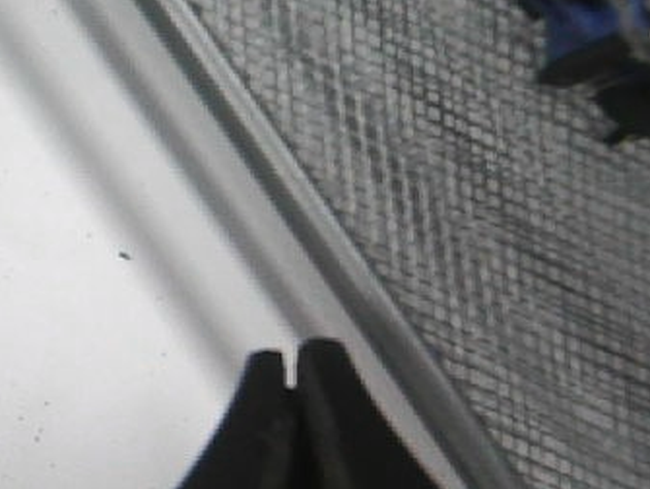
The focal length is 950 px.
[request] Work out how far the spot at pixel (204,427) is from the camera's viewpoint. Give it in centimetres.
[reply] It's about 23.2 cm away.
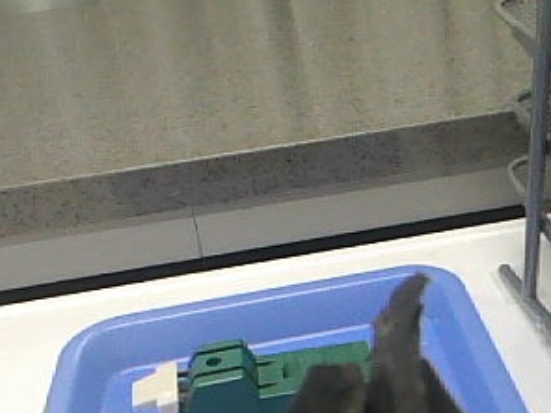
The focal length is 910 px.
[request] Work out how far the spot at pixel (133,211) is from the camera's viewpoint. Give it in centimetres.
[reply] It's about 71.4 cm away.
